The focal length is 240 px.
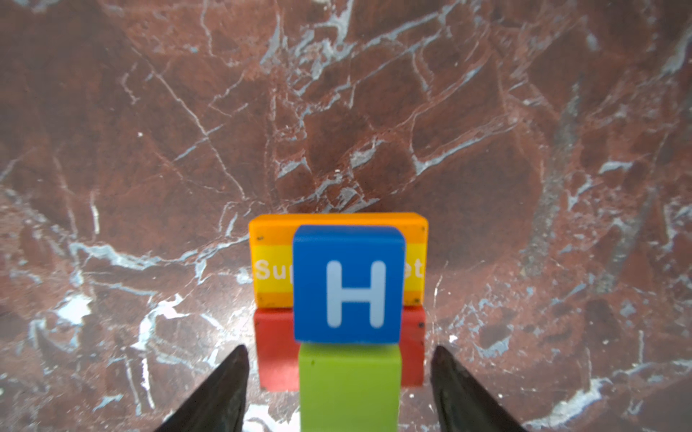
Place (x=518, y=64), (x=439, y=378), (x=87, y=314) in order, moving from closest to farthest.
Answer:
(x=439, y=378) → (x=518, y=64) → (x=87, y=314)

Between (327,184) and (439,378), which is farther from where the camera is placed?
(327,184)

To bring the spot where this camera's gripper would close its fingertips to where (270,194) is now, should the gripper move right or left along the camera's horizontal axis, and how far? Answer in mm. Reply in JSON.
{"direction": "left", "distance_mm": 32}

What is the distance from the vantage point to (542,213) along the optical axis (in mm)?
121

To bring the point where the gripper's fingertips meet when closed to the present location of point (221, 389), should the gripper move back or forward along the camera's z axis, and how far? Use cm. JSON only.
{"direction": "back", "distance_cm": 2.1}

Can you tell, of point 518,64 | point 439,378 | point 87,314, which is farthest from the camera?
point 87,314

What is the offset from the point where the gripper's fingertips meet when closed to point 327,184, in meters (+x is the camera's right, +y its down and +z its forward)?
(-0.004, -0.065, 0.025)

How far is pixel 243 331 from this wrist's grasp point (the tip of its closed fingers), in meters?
0.07

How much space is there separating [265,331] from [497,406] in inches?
2.80

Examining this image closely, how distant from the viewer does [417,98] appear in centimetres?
11.1

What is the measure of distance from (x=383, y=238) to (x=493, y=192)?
0.286 ft

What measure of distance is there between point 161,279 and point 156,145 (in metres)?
0.07

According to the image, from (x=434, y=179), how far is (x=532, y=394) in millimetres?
134

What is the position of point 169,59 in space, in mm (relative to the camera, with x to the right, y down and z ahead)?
(-75, -66, 109)

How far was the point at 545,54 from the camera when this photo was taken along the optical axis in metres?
0.11

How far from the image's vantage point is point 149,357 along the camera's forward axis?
140 millimetres

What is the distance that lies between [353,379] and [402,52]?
0.394 feet

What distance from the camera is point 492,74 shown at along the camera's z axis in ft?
0.36

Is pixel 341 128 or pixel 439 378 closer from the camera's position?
pixel 439 378

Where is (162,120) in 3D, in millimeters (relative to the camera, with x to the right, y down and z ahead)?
(-82, -43, 114)

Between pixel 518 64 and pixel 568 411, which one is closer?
pixel 518 64

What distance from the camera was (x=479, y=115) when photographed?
112 millimetres

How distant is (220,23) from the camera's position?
0.11 m

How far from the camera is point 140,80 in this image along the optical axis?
0.11 meters

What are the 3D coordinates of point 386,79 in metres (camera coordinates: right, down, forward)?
(0.022, -0.059, 0.110)

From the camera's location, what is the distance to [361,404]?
2.75 inches

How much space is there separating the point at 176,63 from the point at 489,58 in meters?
0.14
